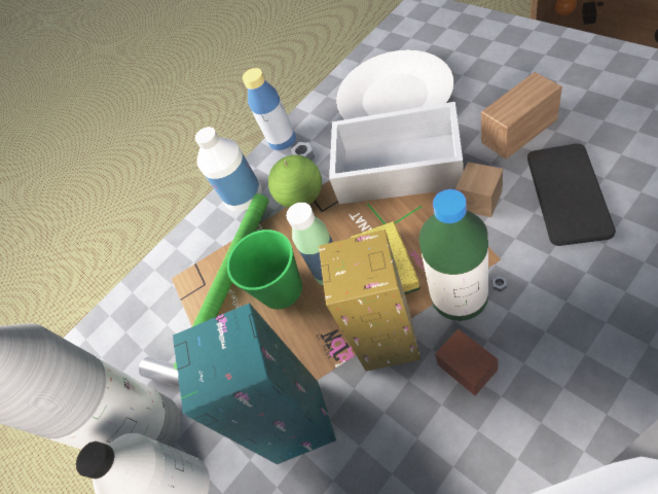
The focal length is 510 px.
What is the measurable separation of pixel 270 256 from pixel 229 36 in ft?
7.189

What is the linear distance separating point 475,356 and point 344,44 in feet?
6.619

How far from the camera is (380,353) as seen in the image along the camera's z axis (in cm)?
57.7

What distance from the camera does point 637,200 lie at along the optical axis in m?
0.645

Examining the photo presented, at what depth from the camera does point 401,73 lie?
876 mm

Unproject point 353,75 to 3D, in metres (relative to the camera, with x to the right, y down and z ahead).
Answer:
(0.042, -0.295, 0.885)

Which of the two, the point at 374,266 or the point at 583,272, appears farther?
the point at 583,272

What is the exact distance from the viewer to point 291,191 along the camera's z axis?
72.6 centimetres

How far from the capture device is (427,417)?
0.572 m

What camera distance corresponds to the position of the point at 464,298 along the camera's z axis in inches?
22.50

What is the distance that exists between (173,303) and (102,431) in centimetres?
24.8

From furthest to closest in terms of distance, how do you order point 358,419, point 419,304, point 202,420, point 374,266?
point 419,304, point 358,419, point 374,266, point 202,420

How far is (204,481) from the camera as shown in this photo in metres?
0.583

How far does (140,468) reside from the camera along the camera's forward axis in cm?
48.7

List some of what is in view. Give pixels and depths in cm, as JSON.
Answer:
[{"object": "plate", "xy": [395, 84], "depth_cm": 86.5}, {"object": "box", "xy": [250, 386], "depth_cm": 40.4}, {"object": "bottle", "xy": [455, 257], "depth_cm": 50.6}]

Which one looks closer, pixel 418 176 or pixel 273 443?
pixel 273 443

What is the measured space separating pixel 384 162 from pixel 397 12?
37.3 cm

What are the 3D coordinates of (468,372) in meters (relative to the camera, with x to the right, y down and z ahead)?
(0.149, 0.134, 0.551)
